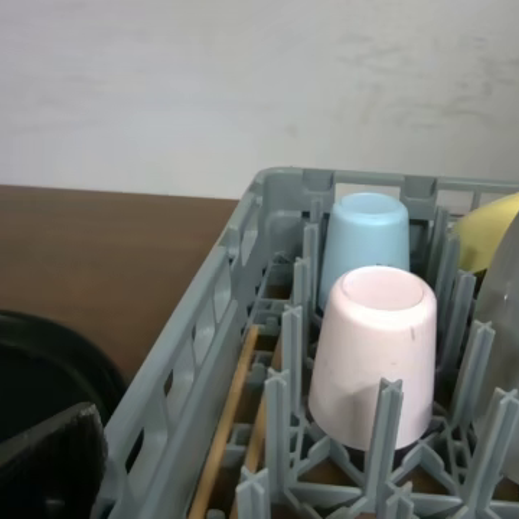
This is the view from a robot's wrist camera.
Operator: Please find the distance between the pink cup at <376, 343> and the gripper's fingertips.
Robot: around 5.5in
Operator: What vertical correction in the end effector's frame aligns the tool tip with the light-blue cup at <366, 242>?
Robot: 2.2in down
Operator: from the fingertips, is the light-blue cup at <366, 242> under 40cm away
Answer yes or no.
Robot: yes
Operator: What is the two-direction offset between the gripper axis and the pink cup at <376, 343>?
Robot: 1.0in right, 2.5in down
